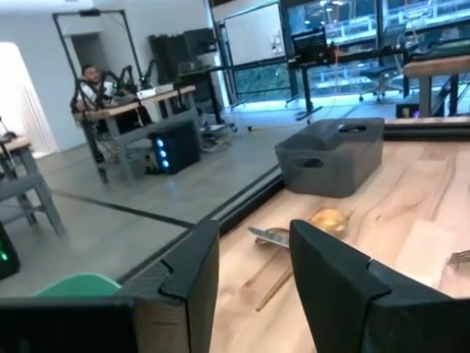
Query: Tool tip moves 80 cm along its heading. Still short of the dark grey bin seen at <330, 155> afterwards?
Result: no
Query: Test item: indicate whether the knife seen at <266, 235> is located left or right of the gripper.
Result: Right, judging by the image.
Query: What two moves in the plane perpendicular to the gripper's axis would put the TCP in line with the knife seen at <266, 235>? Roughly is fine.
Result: It's 0.04 m right and 0.15 m down in the gripper's frame.
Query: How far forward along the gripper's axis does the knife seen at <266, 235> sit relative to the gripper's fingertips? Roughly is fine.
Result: 0.27 m forward.
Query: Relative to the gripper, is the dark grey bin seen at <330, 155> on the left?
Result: no
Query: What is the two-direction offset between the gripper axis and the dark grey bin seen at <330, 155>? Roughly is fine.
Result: Shift 0.16 m right and 0.08 m down.
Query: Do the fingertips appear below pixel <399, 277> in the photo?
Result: No.
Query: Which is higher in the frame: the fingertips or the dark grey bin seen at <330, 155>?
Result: The dark grey bin seen at <330, 155> is higher in the frame.
